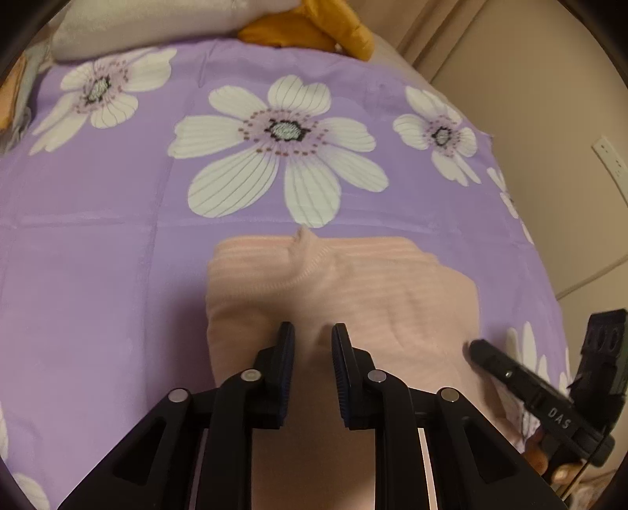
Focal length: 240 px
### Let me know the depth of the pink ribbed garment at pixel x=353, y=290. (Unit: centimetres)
That's 13.8 cm.

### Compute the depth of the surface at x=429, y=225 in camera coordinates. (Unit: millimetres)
It's 242 mm away.

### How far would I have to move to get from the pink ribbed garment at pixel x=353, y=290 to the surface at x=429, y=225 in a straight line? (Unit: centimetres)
It's about 15.9 cm.

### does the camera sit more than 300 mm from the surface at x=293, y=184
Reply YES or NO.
NO

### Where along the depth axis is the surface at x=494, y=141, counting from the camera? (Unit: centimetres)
It's about 72.0 cm away.

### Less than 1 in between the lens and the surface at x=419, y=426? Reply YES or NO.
NO

